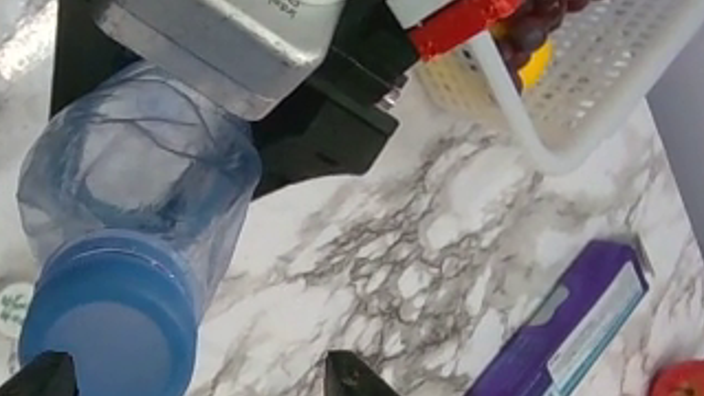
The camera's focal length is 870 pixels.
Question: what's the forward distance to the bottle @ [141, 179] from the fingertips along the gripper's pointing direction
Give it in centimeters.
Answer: Roughly 6.0 centimeters.

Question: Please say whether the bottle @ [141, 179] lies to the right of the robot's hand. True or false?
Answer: False.

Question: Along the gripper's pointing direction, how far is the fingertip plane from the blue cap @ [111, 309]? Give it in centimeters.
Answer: Roughly 1.2 centimeters.

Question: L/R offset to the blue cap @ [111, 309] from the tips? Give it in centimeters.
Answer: Left by 1.5 centimeters.

